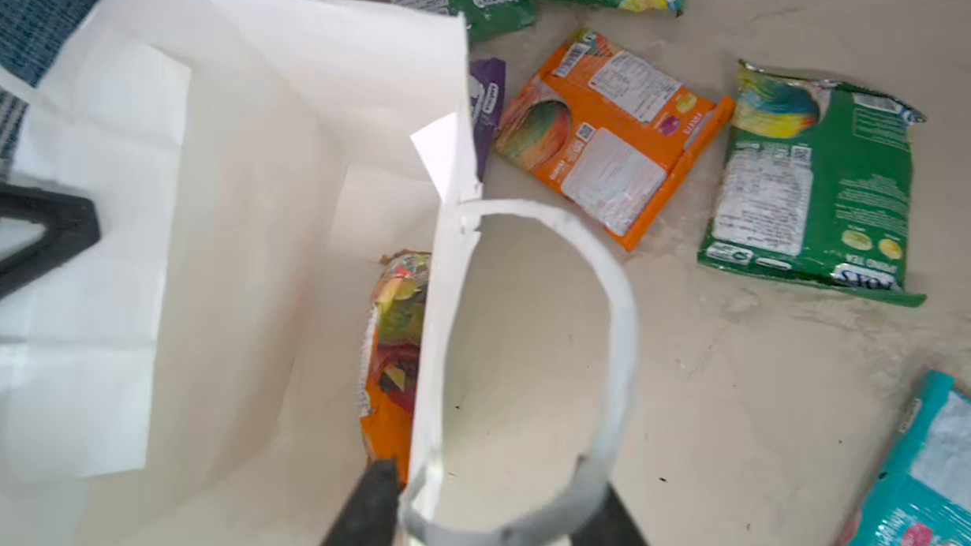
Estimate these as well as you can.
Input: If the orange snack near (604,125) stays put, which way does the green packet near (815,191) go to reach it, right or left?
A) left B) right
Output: A
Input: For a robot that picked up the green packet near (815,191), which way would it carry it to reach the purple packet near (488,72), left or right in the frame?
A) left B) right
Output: A
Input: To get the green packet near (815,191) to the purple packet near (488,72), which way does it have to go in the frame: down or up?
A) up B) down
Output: A
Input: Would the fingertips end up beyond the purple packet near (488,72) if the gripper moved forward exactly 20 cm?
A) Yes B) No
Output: B
